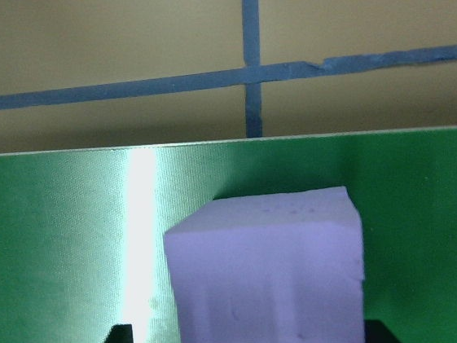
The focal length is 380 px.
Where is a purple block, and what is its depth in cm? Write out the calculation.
Location: (265, 268)
Edge pixels: (174, 296), (361, 288)
Apparent size = √((361 − 174)² + (296 − 288)²) = 187 px
Physical size ≈ 6.3 cm
Depth = focal length × physical size ÷ apparent size = 380 × 6.3 ÷ 187 = 12.8 cm
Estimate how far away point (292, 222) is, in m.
0.12
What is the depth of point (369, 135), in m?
0.16
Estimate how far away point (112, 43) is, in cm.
25.1
